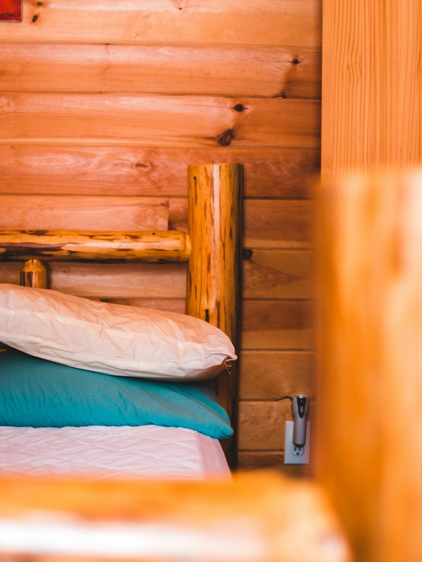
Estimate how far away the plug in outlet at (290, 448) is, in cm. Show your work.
Endpoints: (291, 420), (290, 464)
True span: about 13.5 cm
Span in the image = sqrt((291 - 290)^2 + (464 - 420)^2) = 44 px
Focal length: about 690 px
Distance = focal length * true span / span in the image = 690 * 13.5 / 44 = 211.7 cm
